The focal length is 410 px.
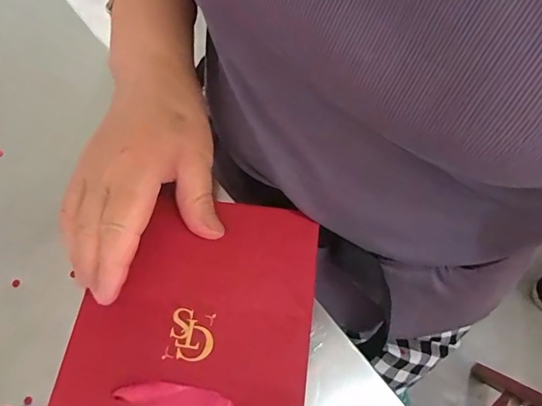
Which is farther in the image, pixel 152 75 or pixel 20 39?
pixel 20 39

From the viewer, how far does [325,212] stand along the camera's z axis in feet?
0.85

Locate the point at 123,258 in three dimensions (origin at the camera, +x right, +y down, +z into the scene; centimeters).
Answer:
(-8.1, 3.1, 22.1)

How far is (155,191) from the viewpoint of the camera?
23.3cm

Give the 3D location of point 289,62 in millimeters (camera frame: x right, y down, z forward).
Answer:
(10, -78, 240)

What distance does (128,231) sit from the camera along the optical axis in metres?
0.22

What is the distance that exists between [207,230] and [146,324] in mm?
67

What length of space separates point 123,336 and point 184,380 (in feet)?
0.15

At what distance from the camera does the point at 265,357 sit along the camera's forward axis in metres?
0.23

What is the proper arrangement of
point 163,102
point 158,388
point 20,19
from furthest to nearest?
point 20,19 → point 163,102 → point 158,388

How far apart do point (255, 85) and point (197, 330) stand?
147 mm

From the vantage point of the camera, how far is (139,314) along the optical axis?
0.24 meters

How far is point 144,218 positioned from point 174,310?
2.38 inches

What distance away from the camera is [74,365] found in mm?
227

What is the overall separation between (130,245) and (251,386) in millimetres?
102

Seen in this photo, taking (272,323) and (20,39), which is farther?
(20,39)

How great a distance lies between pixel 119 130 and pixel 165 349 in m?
0.13

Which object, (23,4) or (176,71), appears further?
(23,4)

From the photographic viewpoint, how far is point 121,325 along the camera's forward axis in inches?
9.42

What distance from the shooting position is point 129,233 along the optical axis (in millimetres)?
222

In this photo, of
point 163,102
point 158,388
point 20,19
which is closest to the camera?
point 158,388

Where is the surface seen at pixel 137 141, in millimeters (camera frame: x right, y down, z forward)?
(-75, -33, 232)

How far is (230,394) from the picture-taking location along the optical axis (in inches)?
8.61
